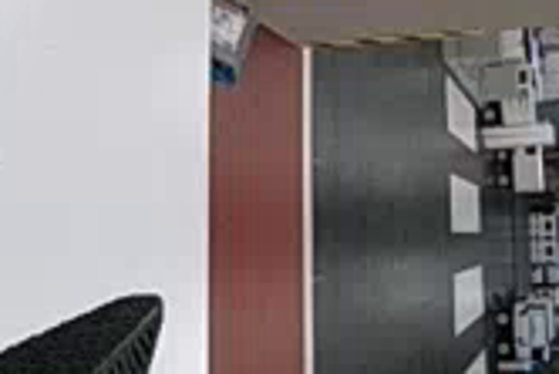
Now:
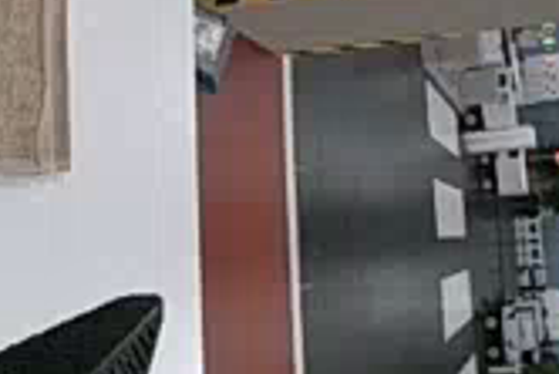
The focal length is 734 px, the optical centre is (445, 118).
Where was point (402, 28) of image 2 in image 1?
[424, 24]
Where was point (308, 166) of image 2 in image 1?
[324, 159]
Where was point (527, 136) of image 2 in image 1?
[545, 133]
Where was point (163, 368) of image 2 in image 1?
[163, 369]
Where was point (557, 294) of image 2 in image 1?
out of view
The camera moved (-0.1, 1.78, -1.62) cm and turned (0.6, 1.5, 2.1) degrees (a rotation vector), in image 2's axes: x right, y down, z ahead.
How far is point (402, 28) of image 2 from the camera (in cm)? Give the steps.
Same point in image 1: (424, 24)
Lens distortion: small
Corrected for the turn = (424, 24) rotated by (-0.6, -1.5, -2.1) degrees = (402, 33)
Shift in y = 33 − 28 = 5 px, too small to triangulate
Depth by eye ≈ 286.3 cm
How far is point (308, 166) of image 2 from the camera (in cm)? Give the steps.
Same point in image 1: (324, 159)
Lens distortion: small
Corrected for the turn = (324, 159) rotated by (-0.6, -1.5, -2.1) degrees = (306, 172)
Shift in y = 172 − 166 = 6 px, too small to triangulate
Depth by eye ≈ 354.1 cm
